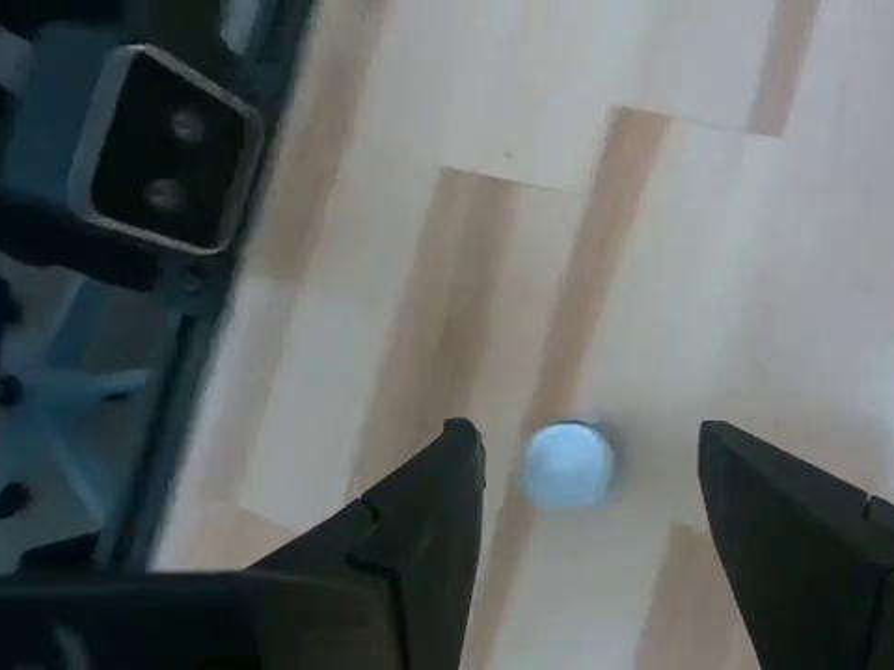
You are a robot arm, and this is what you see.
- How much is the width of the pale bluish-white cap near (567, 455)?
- 18 mm
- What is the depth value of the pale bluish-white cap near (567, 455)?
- 121 mm
